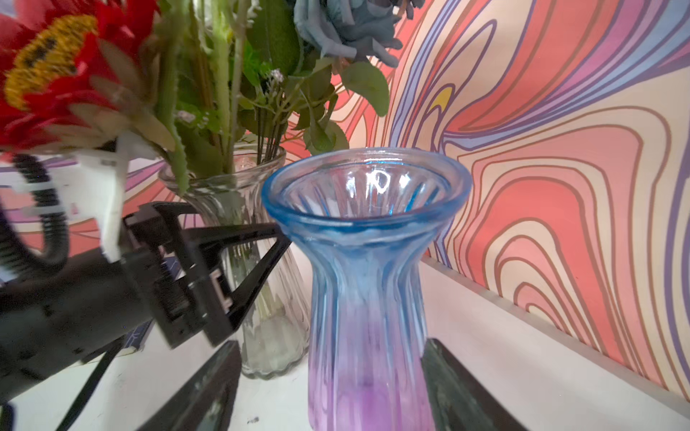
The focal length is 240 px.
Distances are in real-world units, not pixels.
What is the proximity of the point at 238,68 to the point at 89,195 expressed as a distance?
10.4 centimetres

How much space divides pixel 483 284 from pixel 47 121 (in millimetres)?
455

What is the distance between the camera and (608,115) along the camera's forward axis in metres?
0.225

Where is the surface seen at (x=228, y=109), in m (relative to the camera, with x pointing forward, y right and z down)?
(0.142, -0.060, -0.058)

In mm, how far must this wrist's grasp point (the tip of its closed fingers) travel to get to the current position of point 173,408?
51

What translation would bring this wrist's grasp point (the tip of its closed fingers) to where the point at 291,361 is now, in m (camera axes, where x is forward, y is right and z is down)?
(0.170, -0.042, 0.100)

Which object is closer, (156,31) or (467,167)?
(156,31)

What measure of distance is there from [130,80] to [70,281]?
4.46 inches

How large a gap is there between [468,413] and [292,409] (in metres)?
0.225

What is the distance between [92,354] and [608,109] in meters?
0.444

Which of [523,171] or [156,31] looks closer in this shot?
[156,31]

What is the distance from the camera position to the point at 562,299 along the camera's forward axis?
0.951 ft

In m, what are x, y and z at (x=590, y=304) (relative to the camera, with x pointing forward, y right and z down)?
(0.269, 0.291, 0.094)

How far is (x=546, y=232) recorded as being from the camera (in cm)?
28.6

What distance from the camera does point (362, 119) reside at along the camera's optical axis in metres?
0.492

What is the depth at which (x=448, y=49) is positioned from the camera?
12.68 inches

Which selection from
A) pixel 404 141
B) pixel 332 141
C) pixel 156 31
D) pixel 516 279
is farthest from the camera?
pixel 404 141

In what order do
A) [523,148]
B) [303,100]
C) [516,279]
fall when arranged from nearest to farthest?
1. [303,100]
2. [523,148]
3. [516,279]

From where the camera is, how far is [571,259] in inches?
10.75

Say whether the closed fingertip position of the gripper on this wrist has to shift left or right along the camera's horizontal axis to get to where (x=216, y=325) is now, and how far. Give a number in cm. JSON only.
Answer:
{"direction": "left", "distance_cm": 6.7}

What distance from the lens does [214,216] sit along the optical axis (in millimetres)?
179

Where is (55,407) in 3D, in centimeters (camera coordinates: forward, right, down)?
(25.5, -29.4, 19.2)

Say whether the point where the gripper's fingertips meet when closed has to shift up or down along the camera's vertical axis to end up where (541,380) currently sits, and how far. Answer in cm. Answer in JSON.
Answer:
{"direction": "down", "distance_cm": 10.3}

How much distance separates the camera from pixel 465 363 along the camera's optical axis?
259 mm

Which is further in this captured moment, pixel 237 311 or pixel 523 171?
pixel 523 171

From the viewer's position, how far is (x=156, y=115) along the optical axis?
0.112m

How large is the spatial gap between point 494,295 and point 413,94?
1.014ft
